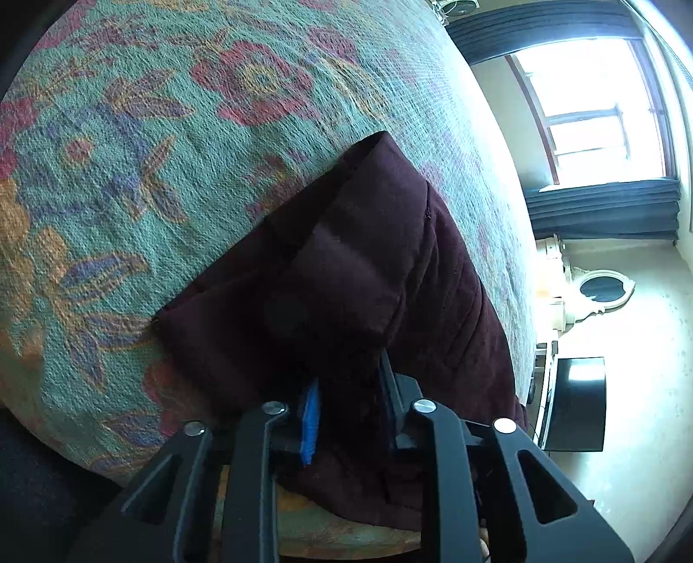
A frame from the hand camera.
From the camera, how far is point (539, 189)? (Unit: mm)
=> 2134 mm
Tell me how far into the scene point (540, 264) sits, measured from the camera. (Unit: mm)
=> 2134 mm
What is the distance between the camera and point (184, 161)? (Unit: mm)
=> 70 mm
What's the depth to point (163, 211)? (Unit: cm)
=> 6.6 cm
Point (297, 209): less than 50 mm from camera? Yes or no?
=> no
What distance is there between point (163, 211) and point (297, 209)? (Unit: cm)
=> 5.5 cm
